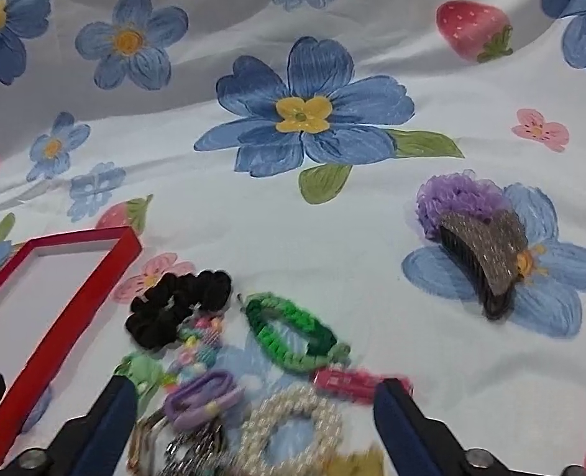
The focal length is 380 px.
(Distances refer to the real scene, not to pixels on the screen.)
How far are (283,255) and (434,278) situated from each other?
12.2 cm

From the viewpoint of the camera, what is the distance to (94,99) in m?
0.54

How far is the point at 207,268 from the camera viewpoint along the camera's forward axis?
1.063 feet

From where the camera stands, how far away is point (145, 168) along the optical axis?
0.48 meters

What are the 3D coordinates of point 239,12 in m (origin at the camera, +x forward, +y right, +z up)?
(0.490, -0.069, 0.335)

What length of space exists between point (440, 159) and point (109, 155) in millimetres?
462

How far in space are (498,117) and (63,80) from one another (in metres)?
0.65

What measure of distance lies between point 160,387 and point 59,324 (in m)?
0.12

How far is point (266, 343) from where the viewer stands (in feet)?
0.80

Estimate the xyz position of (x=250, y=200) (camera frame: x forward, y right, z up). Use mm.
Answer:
(382, -42, 38)

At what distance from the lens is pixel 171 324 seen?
0.26m

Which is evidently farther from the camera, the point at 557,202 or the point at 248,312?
the point at 557,202

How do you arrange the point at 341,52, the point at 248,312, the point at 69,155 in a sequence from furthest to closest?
the point at 69,155 > the point at 341,52 > the point at 248,312

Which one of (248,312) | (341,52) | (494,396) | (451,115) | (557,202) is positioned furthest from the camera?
(341,52)

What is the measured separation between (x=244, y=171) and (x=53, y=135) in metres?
0.41

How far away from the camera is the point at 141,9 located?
0.48 meters

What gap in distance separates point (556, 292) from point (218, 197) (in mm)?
327

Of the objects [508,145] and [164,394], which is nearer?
[164,394]

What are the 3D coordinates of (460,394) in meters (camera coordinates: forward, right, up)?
(0.193, 0.099, -0.087)

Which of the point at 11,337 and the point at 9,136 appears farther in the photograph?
the point at 9,136

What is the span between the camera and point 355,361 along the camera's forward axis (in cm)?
22.8

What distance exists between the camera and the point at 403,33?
0.47 m

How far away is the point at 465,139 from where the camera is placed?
40.2 cm
